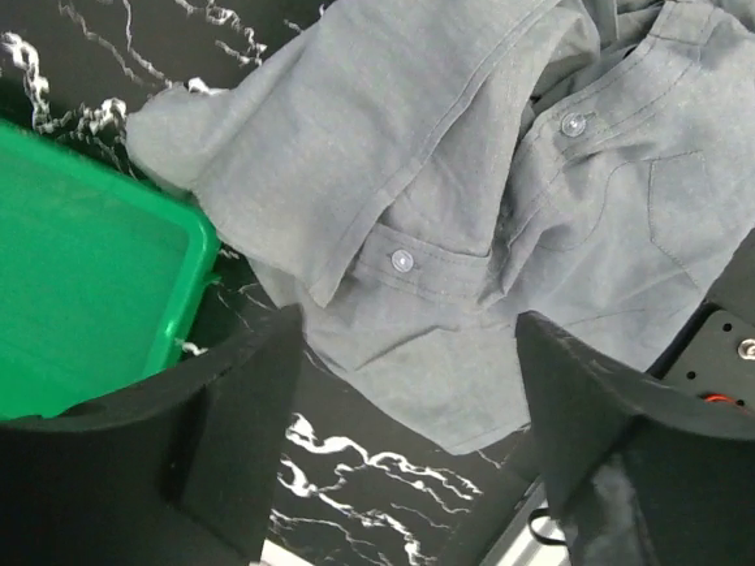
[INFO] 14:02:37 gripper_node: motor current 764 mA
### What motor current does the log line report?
The log line reports a motor current of 764 mA.

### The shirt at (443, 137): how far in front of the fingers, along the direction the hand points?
4.6 inches

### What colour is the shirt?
Light grey

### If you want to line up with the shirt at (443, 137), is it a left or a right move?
right

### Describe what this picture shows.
A robot gripper's two dark fingers reach over a crumpled button-up shirt lying on a black surface with white marble veins, next to a plastic tray.

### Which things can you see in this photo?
There is a crumpled shirt, a plastic tray, a marble-patterned surface and the two dark fingers of a gripper.

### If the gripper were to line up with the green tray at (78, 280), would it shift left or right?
left

